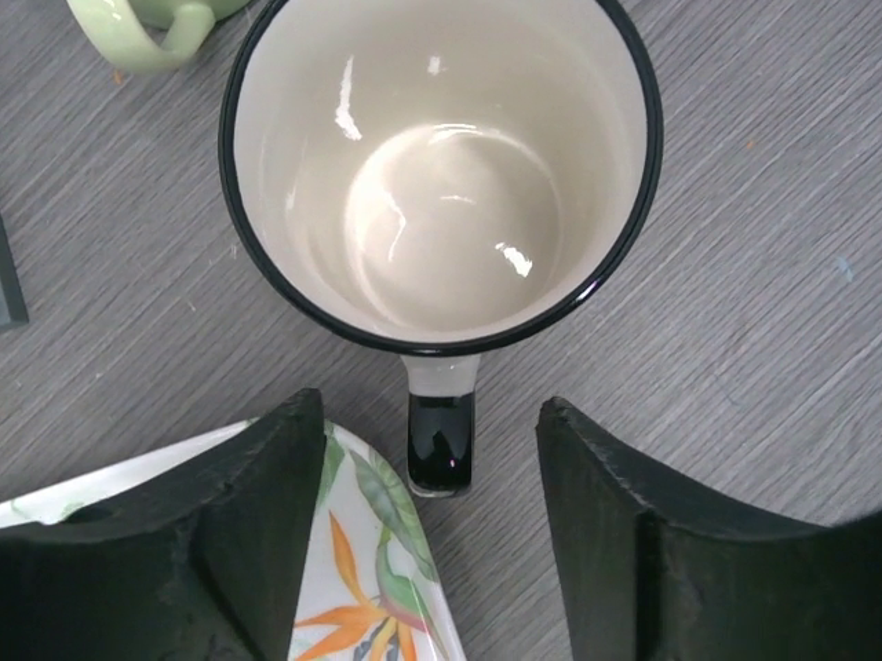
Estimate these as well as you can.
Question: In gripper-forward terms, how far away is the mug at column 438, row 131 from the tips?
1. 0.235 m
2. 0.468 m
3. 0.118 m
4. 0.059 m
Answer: 4

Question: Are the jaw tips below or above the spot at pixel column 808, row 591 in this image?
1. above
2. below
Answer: 1

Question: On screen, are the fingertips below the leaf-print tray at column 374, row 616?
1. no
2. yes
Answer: 1

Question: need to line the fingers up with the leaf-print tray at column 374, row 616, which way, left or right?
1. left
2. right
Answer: 1

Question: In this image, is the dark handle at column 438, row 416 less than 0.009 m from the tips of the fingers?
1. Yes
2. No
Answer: 2

